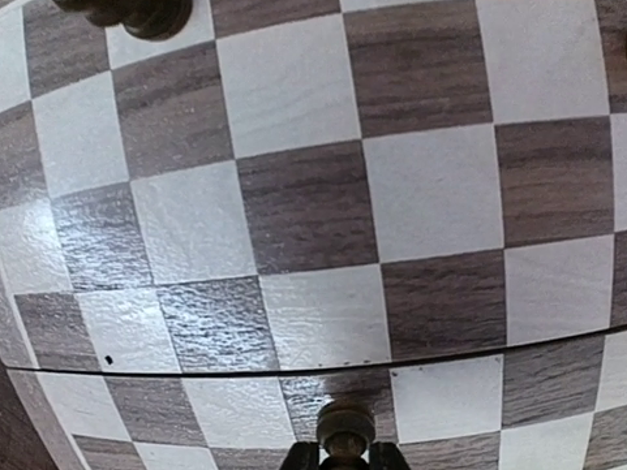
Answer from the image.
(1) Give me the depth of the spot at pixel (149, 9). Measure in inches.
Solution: Roughly 3.3 in
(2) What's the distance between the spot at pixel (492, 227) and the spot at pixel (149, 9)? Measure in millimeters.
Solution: Roughly 92 mm
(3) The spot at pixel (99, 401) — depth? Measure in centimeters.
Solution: Roughly 13.4 cm
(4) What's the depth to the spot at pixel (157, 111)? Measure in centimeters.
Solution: Roughly 10.4 cm
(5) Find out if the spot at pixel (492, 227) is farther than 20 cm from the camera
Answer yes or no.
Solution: No
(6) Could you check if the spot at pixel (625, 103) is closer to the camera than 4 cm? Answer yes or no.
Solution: No
